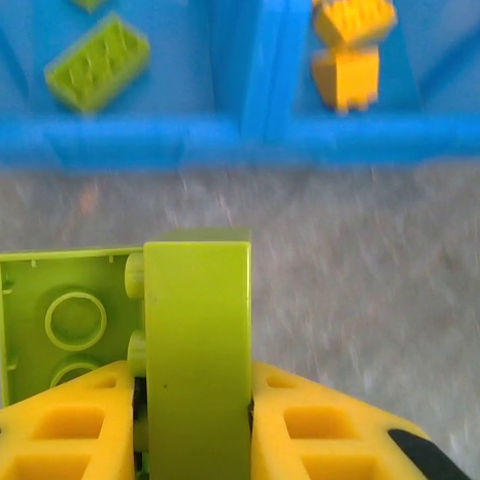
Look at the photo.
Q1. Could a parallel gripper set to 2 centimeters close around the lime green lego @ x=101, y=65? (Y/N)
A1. N.

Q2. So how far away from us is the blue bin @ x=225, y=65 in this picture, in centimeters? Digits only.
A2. 25.3

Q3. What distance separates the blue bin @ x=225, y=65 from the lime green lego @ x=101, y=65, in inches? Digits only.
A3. 3.1

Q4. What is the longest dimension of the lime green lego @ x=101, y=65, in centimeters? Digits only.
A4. 6.8

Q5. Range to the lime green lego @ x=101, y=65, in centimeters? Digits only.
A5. 25.8

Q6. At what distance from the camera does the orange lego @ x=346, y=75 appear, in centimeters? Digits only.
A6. 26.7

